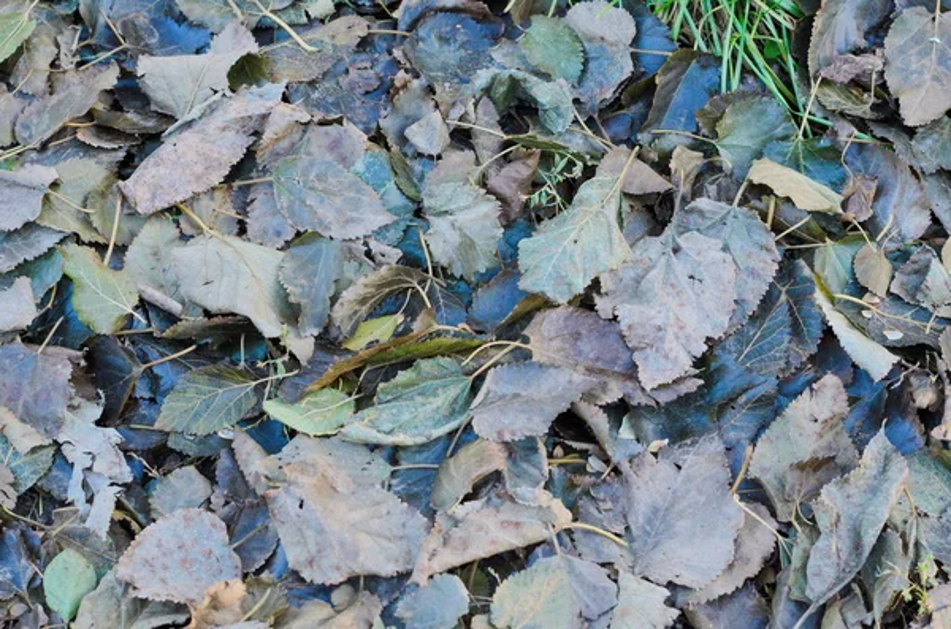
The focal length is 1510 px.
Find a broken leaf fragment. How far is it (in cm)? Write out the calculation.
Position in the image: (796, 187)
Endpoints: (753, 167), (840, 209)
Span in the image = √((840 - 753)² + (209 - 167)²) = 97 px
Actual span ≈ 4.7 cm
Depth = focal length · actual span / span in the image = 1510 · 4.7 / 97 = 73.2 cm
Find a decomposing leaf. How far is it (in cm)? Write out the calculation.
Position in the image: (853, 518)
Endpoints: (810, 609), (889, 442)
Span in the image = √((889 - 810)² + (609 - 442)²) = 185 px
Actual span ≈ 8.1 cm
Depth = focal length · actual span / span in the image = 1510 · 8.1 / 185 = 66.1 cm
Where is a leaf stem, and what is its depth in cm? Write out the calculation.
Position in the image: (114, 230)
Endpoints: (106, 265), (121, 194)
Span in the image = √((121 - 106)² + (265 - 194)²) = 73 px
Actual span ≈ 3.5 cm
Depth = focal length · actual span / span in the image = 1510 · 3.5 / 73 = 72.4 cm
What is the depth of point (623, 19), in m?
0.78
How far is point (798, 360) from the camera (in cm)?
70.7
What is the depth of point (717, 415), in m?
0.70
